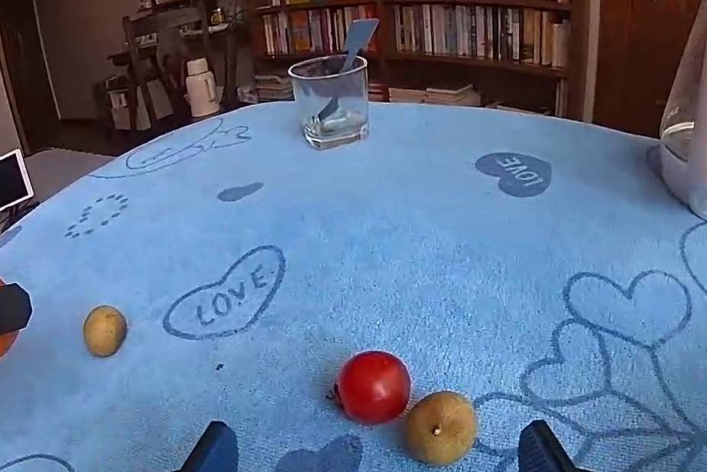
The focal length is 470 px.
* **the red tomato at (372, 384) span across:** 3 cm.
* **width of the brownish-yellow round fruit at (441, 426) in scene:** 3 cm.
* **depth of the spoon at (360, 30):** 33 cm.
